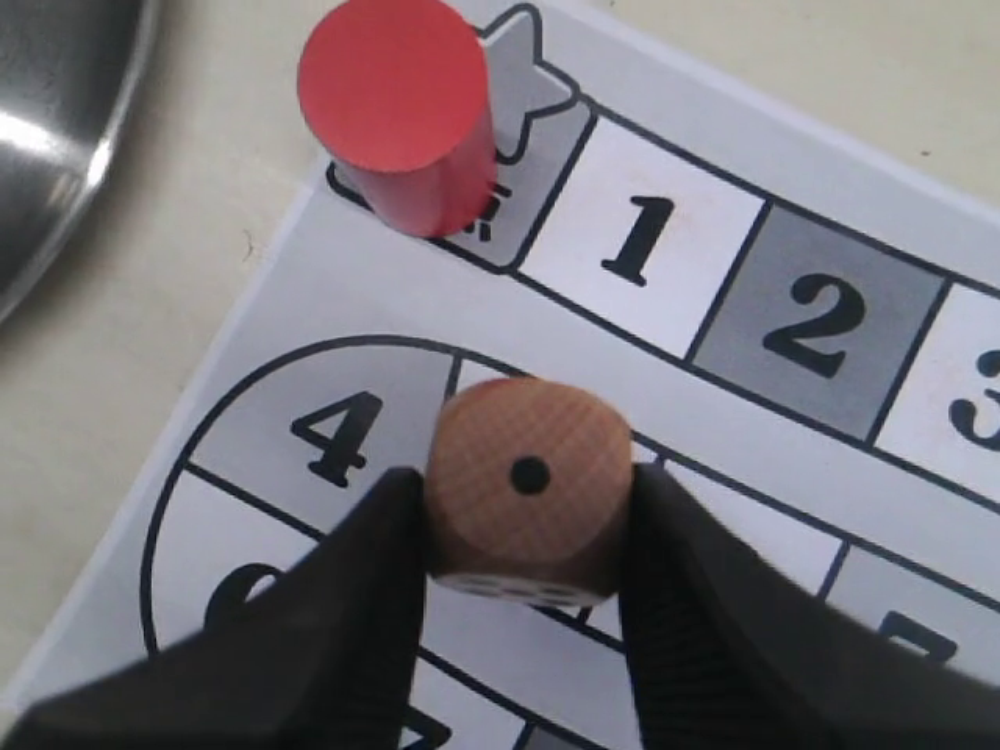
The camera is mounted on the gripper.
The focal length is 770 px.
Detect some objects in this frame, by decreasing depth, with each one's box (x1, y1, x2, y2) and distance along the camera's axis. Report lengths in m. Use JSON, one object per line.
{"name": "silver metal bowl", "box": [0, 0, 159, 320], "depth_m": 0.191}
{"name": "white paper game board", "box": [8, 0, 1000, 750], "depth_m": 0.185}
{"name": "red cylinder", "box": [298, 0, 497, 238], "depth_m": 0.135}

